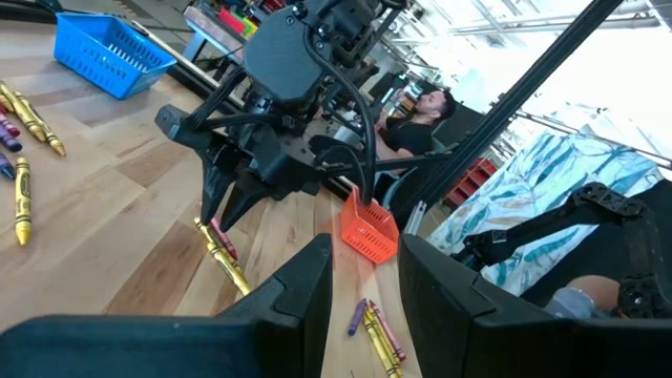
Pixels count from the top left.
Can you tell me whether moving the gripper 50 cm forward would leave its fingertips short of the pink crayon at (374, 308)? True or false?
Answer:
false
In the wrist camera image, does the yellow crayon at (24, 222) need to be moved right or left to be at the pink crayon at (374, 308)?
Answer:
right
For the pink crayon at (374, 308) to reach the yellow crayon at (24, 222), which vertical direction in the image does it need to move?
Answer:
up
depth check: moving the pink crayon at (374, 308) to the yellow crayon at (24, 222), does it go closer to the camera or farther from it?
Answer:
closer
